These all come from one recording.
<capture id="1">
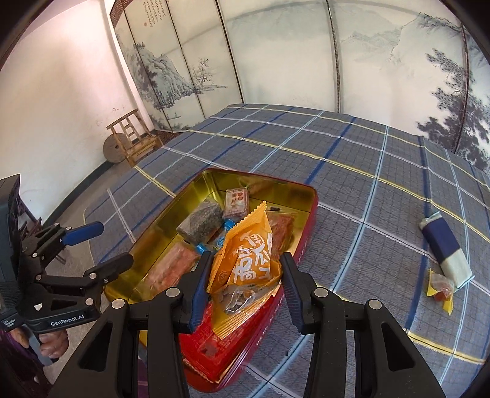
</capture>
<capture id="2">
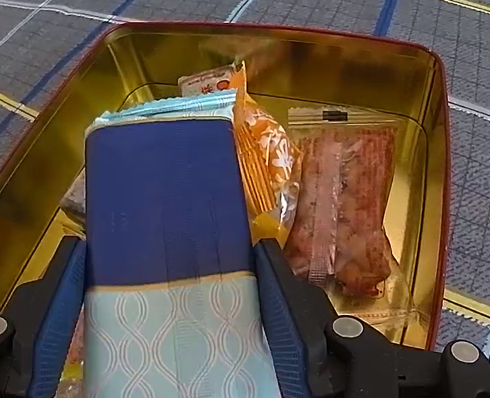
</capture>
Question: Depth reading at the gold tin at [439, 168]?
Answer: approximately 14.2 cm

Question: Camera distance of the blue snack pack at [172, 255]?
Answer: approximately 11.0 cm

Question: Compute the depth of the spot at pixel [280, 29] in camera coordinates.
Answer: approximately 18.4 cm

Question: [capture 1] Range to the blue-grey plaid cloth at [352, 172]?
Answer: approximately 28.5 cm

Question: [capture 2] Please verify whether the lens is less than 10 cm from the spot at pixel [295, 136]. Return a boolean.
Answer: false

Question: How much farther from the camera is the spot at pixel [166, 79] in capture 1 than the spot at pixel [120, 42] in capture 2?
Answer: 92.9 cm

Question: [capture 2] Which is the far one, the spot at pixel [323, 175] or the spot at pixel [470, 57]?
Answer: the spot at pixel [470, 57]

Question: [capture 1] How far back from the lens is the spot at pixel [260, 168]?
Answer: approximately 34.0 cm

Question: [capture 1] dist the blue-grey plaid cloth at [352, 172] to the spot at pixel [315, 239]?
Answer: approximately 15.8 cm

